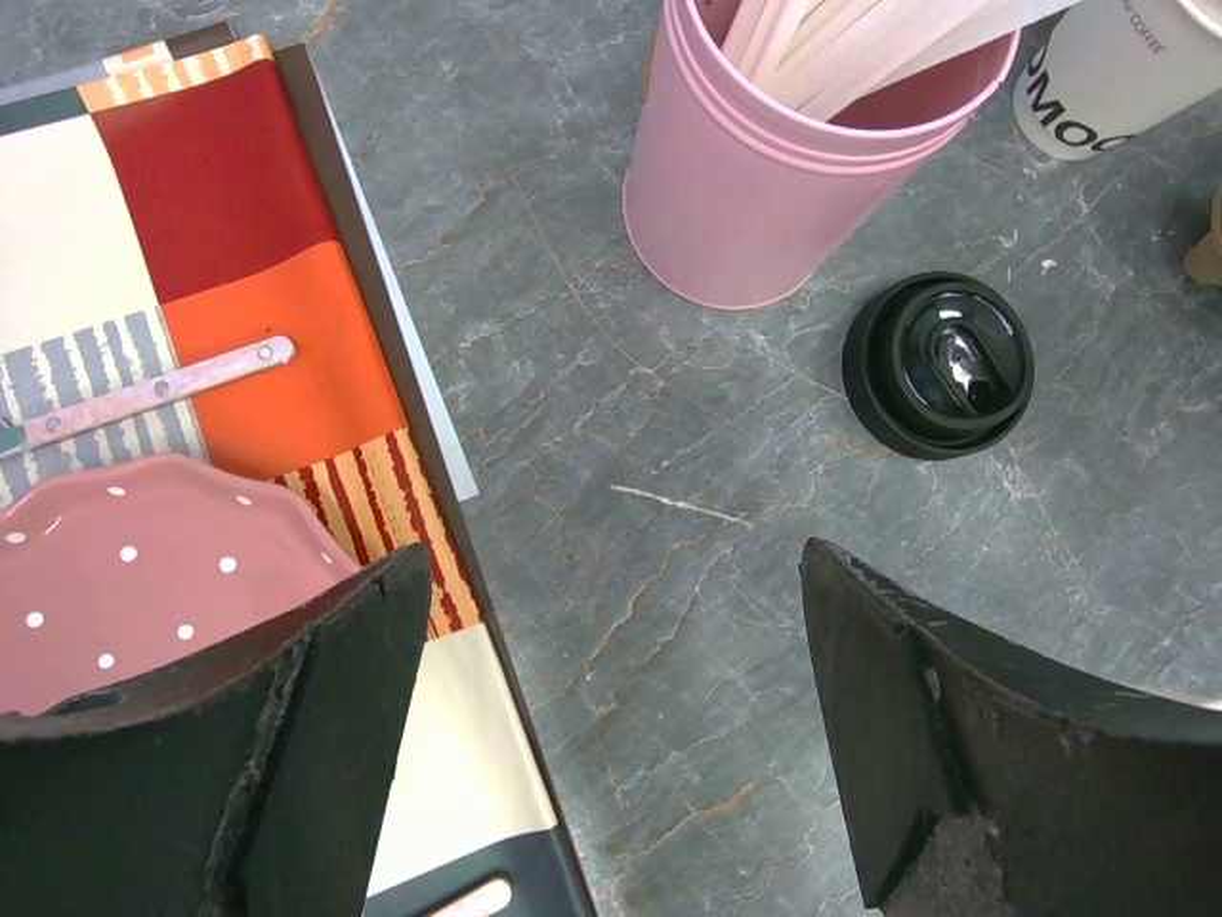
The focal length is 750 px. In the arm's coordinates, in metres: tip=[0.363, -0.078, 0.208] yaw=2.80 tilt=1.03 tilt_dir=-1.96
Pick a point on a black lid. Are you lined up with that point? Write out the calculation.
Black lid: pixel (940, 367)
Going straight down, the gripper lands at: (587, 566)
Offset right in the picture ≈ 0.160 m
Offset up in the picture ≈ 0.089 m
Picture right, in the arm's axes = (cos(yaw), sin(yaw)) = (cos(2.80), sin(2.80)) = (-0.942, 0.335)
Picture up, in the arm's axes = (-sin(yaw), cos(yaw)) = (-0.335, -0.942)
Move = offset right × picture right + offset up × picture up = 0.160 × (-0.942, 0.335) + 0.089 × (-0.335, -0.942) = (-0.181, -0.030) m
New position = tip + move = (0.363, -0.078) + (-0.181, -0.030) = (0.182, -0.108) m
Length of the move = √((-0.181)² + (-0.030)²) = 0.183 m
Lined up (within 0.02 m)? 0.183 ≥ 0.02, so no
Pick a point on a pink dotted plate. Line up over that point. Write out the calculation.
Pink dotted plate: pixel (138, 564)
Going straight down, the gripper lands at: (587, 566)
Offset right in the picture ≈ -0.190 m
Offset up in the picture ≈ 0.001 m
Picture right, in the arm's axes = (cos(yaw), sin(yaw)) = (cos(2.80), sin(2.80)) = (-0.942, 0.335)
Picture up, in the arm's axes = (-sin(yaw), cos(yaw)) = (-0.335, -0.942)
Move = offset right × picture right + offset up × picture up = -0.190 × (-0.942, 0.335) + 0.001 × (-0.335, -0.942) = (0.179, -0.065) m
New position = tip + move = (0.363, -0.078) + (0.179, -0.065) = (0.542, -0.143) m
Length of the move = √(0.179² + (-0.065)²) = 0.190 m
Lined up before moving (within 0.02 m)? 0.190 ≥ 0.02, so no
